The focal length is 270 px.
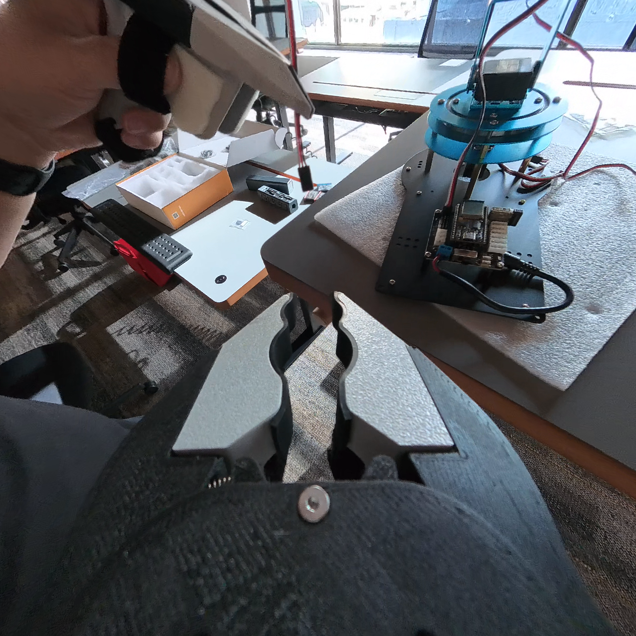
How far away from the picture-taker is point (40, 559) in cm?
13.0

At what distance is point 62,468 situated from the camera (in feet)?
0.520

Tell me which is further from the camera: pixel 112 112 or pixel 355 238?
pixel 355 238

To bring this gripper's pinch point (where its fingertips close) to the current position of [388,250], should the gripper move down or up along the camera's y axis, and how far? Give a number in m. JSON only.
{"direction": "up", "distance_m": 0.054}

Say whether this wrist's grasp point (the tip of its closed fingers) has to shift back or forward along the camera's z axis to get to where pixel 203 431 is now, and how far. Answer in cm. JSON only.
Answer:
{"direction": "back", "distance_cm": 8.6}

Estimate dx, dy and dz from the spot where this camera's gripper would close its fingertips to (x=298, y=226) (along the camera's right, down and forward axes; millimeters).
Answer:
(-22, -97, 168)

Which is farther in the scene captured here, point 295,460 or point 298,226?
point 295,460

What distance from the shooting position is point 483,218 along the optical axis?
22.9 cm

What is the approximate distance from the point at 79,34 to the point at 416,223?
27.2 centimetres

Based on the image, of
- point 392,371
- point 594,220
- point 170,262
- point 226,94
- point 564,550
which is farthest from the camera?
point 170,262

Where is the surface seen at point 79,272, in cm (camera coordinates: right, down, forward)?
(-180.4, -34.7, 202.0)

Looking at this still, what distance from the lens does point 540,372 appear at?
186 millimetres

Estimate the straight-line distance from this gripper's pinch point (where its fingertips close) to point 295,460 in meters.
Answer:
1.147

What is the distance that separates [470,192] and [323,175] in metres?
0.887

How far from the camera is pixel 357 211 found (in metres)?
0.314

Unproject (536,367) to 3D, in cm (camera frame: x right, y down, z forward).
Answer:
(15.4, 3.5, 18.8)

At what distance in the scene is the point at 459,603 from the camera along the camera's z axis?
0.129ft

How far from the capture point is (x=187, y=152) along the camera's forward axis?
1120 millimetres

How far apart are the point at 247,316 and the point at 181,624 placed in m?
1.598

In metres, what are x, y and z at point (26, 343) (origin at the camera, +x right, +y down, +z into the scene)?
(-1.834, 0.160, 1.682)

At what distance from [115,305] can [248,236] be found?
143.5cm

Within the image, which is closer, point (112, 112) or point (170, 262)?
point (112, 112)

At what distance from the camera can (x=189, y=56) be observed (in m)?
0.137

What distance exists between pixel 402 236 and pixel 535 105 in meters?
0.163

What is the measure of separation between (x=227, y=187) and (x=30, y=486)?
42.77 inches

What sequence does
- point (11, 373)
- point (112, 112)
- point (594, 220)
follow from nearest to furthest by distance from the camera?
point (112, 112), point (594, 220), point (11, 373)

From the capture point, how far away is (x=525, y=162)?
28.9 cm
